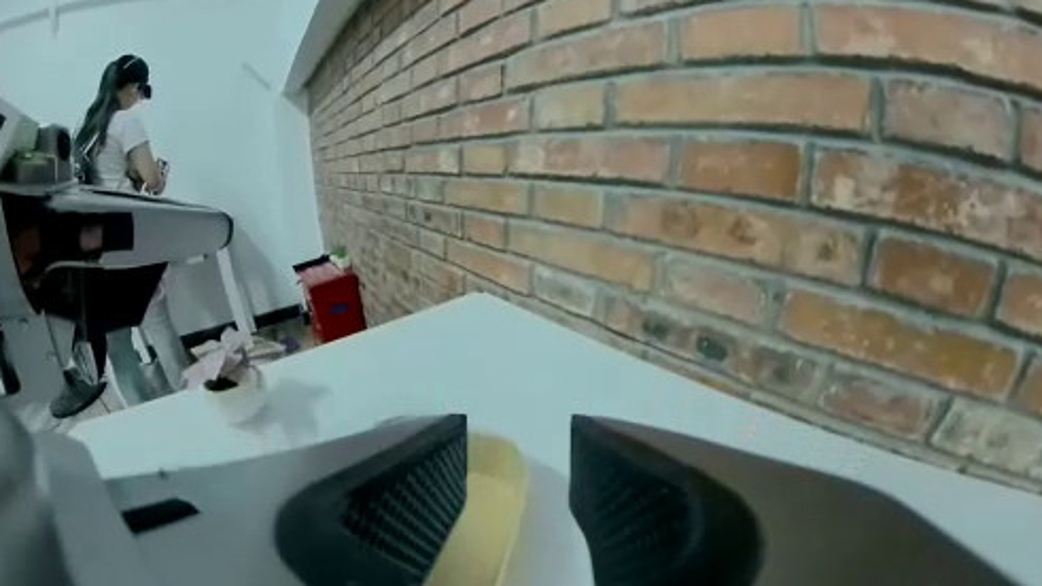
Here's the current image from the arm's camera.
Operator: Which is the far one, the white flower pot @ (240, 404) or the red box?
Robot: Farther: the red box
